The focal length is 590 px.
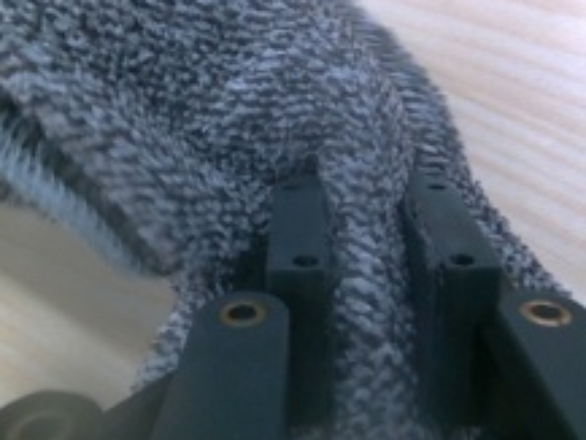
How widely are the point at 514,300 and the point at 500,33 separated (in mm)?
117

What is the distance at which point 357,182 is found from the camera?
0.305 ft

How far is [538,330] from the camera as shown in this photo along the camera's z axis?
6.5 cm

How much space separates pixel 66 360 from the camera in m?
0.128

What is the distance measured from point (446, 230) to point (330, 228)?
1.8cm

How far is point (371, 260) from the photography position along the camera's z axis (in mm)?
86

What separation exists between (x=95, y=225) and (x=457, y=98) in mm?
102

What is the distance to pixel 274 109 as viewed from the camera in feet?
0.316

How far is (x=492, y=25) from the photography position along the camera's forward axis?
0.165 metres

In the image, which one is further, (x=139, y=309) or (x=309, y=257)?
(x=139, y=309)

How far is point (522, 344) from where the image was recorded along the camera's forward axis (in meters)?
0.064

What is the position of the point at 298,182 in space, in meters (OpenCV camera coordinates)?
(0.001, -0.006, 0.093)

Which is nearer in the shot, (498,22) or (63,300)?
(63,300)

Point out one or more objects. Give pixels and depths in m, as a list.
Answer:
- sock [144, 106]: 0.094 m

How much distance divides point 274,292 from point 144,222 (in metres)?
0.029

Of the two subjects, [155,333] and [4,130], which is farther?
[155,333]

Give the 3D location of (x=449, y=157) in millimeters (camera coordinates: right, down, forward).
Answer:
(29, -12, 107)

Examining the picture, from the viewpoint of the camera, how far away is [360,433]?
8.0 cm
